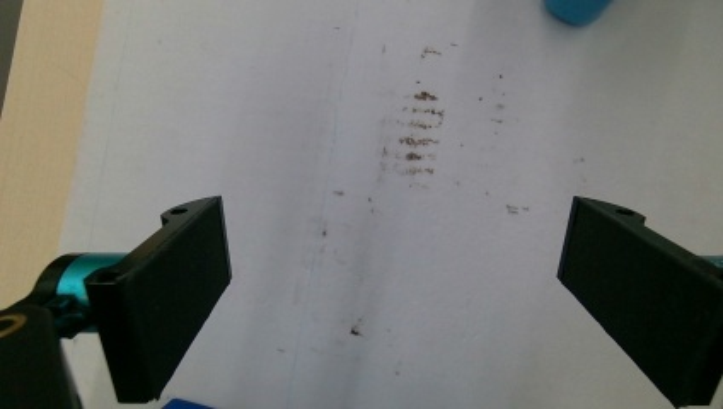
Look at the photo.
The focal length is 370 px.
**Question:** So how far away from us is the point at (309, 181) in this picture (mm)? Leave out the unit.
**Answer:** 276

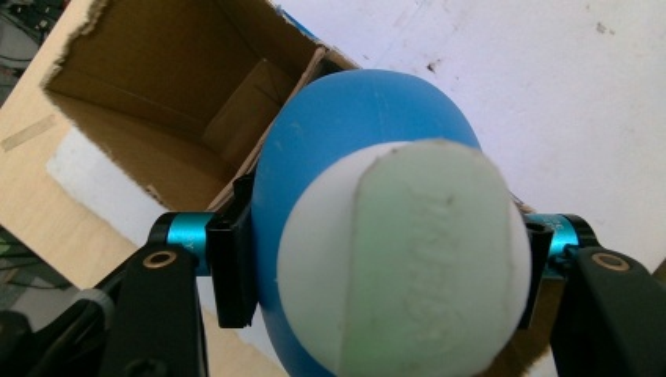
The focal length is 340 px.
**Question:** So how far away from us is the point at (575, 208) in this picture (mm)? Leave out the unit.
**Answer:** 292

